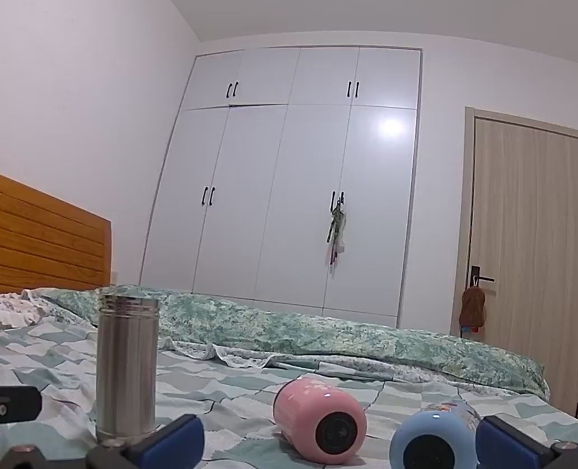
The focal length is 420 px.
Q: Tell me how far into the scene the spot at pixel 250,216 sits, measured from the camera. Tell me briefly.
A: 2.68 m, roughly.
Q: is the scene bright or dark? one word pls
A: Bright
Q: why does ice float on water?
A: Ice is less dense than liquid water because water expands when it freezes.
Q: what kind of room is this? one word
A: Bedroom
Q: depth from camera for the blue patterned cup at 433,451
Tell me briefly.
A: 0.30 m from the camera.
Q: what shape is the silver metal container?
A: It's a tall, straight cylinder.
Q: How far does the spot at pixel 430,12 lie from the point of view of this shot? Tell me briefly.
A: About 2.53 m.
